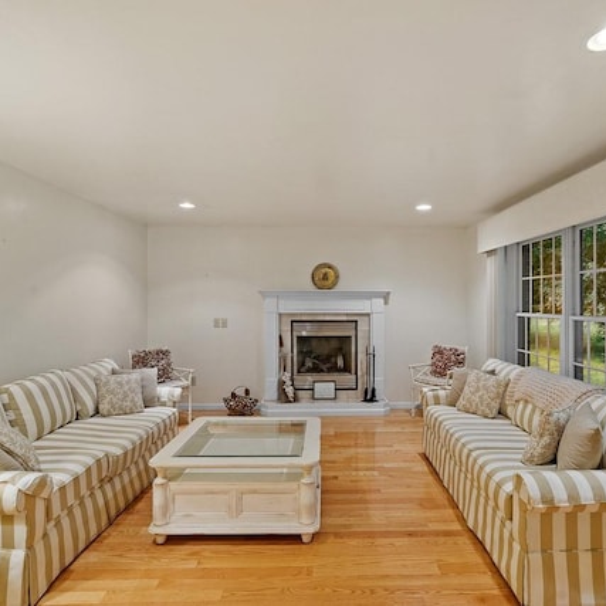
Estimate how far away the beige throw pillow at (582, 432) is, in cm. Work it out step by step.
Edges: (582, 403), (582, 470)
Physical span ≈ 34.1 cm
Span in pixels = 470 − 403 = 67 px
Focal length ≈ 440 px
Depth = focal length × physical span / span in pixels = 440 × 34.1 / 67 = 223.9 cm
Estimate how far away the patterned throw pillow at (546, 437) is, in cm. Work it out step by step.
Edges: (554, 410), (536, 465)
Physical span ≈ 33.0 cm
Span in pixels = √((554 − 536)² + (465 − 410)²) = 58 px
Depth = focal length × physical span / span in pixels = 440 × 33.0 / 58 = 250.3 cm
